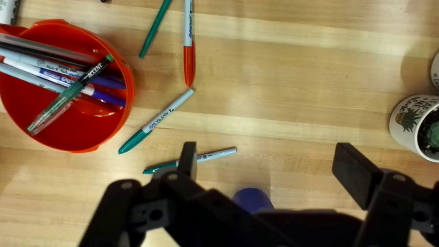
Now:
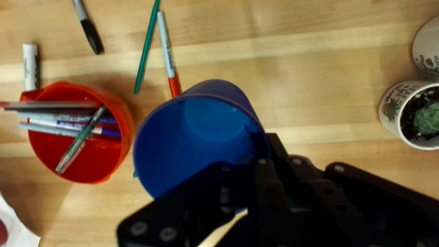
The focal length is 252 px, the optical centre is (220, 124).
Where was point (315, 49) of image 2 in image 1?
[343, 47]
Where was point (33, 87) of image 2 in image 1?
[9, 24]
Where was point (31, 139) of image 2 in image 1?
[2, 85]
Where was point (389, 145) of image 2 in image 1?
[390, 155]
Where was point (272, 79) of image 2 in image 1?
[294, 69]
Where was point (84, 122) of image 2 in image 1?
[75, 78]
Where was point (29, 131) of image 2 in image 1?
[1, 74]
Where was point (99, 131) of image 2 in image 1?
[90, 92]
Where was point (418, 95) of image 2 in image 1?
[436, 108]
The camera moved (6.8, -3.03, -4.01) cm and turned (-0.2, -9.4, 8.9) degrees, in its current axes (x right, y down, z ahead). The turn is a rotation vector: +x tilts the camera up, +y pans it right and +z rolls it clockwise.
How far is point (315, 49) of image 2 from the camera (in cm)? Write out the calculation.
Same point in image 1: (343, 47)
Lens distortion: small
Without the rotation = (343, 47) rotated by (0.2, 9.4, -8.9) degrees = (384, 15)
Parallax in x = 384 - 315 = 69 px
Pixels from centre = 384 - 220 = 164 px
Depth = (focal length * move right - pixels from centre * move ahead) / parallax = (252 * 6.8 - 164 * (-4.01)) / 69 = (1713.6 - (-657.64)) / 69 = 2371.24 / 69 = 34.4 cm
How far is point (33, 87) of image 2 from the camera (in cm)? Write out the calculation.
Same point in image 1: (9, 24)
Lens distortion: small
Without the rotation = (9, 24) rotated by (0.2, 9.4, -8.9) degrees = (60, 61)
Parallax in x = 60 - 33 = 27 px
Pixels from centre = 60 - 220 = -160 px
Depth = (focal length * move right - pixels from centre * move ahead) / parallax = (252 * 6.8 - (-160) * (-4.01)) / 27 = (1713.6 - 641.6) / 27 = 1072 / 27 = 39.7 cm
